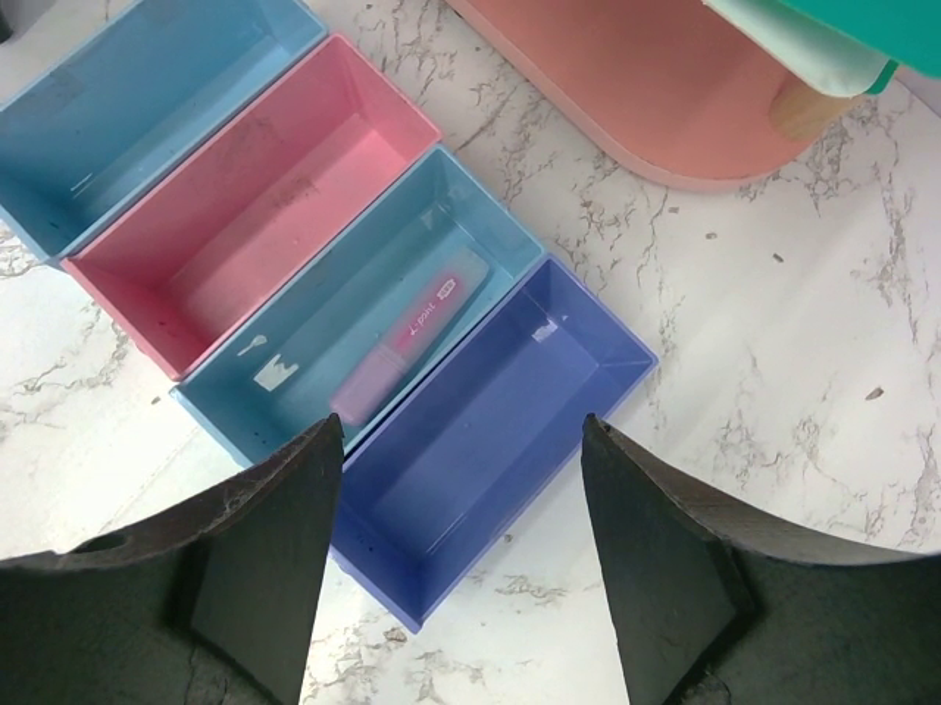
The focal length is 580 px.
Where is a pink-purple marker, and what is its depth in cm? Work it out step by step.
Pixel: (446, 294)
Opposite edges: (395, 325), (424, 350)
Span in the image = √((424 - 395)² + (350 - 325)²) = 38 px
True span ≈ 2.1 cm
Depth = focal length · true span / span in the image = 580 · 2.1 / 38 = 32.1 cm
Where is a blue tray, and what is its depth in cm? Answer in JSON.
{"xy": [443, 478], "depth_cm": 32.4}
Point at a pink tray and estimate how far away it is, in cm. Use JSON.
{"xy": [221, 235], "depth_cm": 32.6}
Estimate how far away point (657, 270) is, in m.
0.351
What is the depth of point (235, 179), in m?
0.303
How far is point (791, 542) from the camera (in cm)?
7.1
